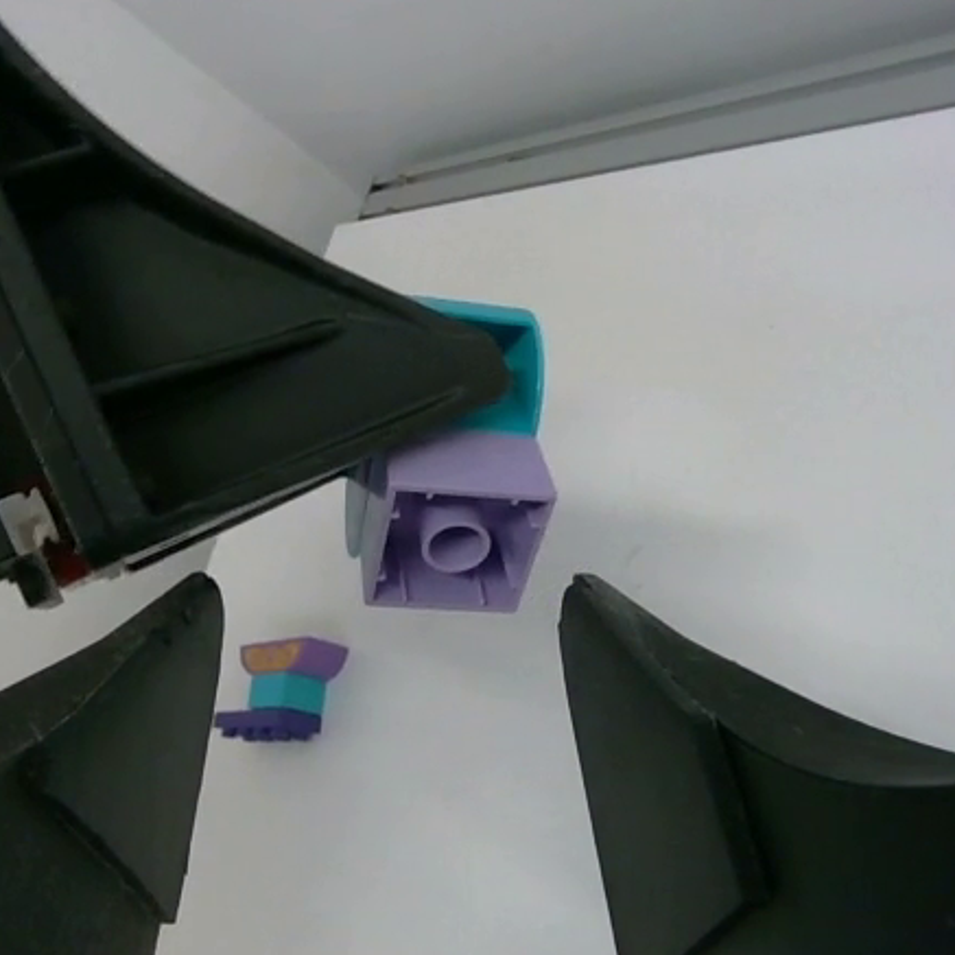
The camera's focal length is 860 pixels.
- With the camera looking straight north, which compass direction, east or west, leads from the purple brick at (462, 501) toward the teal brick at (283, 687)?
- West.
- Would a robot that believes the teal brick at (283, 687) is further left than the teal lego at (514, 326) in this view be mistaken?
- No.
- Does `assert z(the teal brick at (283, 687)) <= z(the purple brick at (462, 501))` pass, with z the distance along the camera's optical axis?
- No.
- Cutting away the image from the top down, is the purple brick at (462, 501) gone before the teal lego at (514, 326)?
- No.
